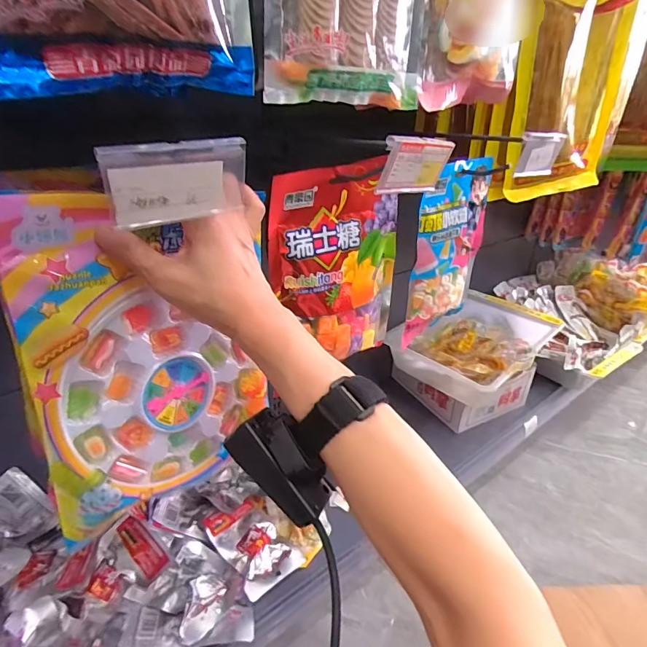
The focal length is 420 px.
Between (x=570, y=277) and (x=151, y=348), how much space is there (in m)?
1.378

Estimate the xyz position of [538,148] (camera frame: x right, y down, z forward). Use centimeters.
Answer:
(23.0, -18.6, 45.1)

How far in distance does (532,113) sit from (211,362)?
1.767 feet

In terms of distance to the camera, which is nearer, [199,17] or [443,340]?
[199,17]

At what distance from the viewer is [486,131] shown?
589mm

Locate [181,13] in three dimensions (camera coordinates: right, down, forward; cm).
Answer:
(-8.7, -18.9, 25.8)

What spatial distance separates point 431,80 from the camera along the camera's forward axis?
1.485 feet

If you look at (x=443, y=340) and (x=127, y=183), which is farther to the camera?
(x=443, y=340)

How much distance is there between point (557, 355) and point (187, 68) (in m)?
0.972

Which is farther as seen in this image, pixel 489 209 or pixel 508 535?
pixel 489 209

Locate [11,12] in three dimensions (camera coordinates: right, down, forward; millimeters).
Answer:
(-162, -161, 219)

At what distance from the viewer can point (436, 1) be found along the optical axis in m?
0.415

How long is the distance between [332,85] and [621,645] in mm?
646

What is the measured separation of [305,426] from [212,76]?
0.249m

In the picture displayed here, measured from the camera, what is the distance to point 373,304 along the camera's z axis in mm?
501

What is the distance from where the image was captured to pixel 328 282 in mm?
438

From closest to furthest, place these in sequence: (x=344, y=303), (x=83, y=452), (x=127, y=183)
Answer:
1. (x=127, y=183)
2. (x=83, y=452)
3. (x=344, y=303)

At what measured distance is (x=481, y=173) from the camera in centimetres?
56.2

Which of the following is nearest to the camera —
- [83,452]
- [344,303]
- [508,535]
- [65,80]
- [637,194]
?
[65,80]

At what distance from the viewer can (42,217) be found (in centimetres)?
25.0

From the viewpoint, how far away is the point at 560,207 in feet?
3.542

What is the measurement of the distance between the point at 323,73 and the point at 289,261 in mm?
160

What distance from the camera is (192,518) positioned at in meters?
0.638
